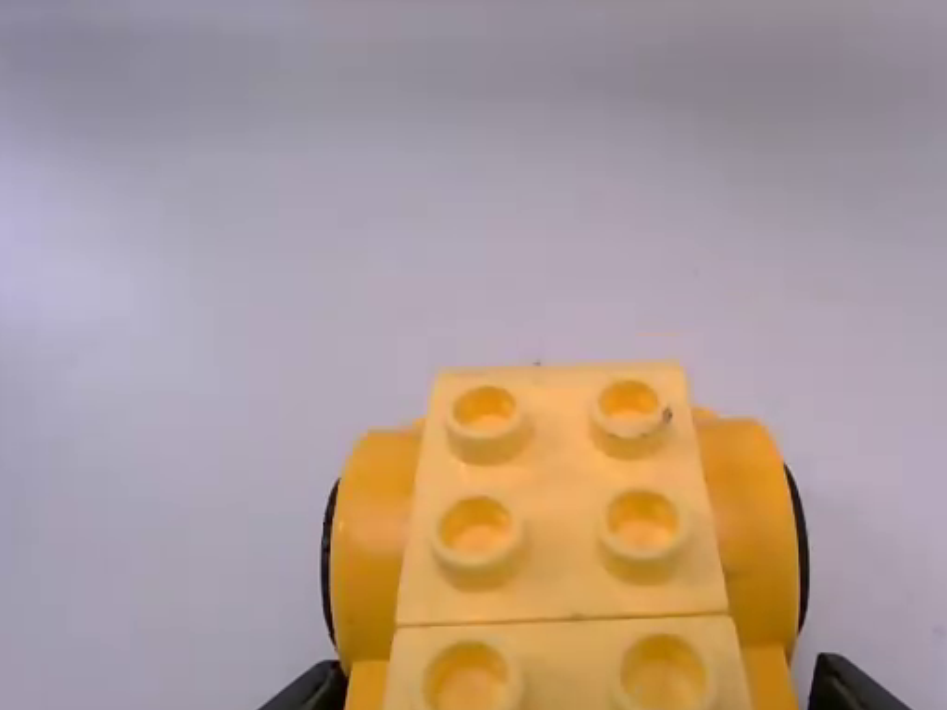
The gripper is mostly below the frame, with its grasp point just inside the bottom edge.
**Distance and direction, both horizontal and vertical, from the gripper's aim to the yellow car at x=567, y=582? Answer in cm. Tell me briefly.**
Go 0.2 centimeters to the left and 3.0 centimeters up.

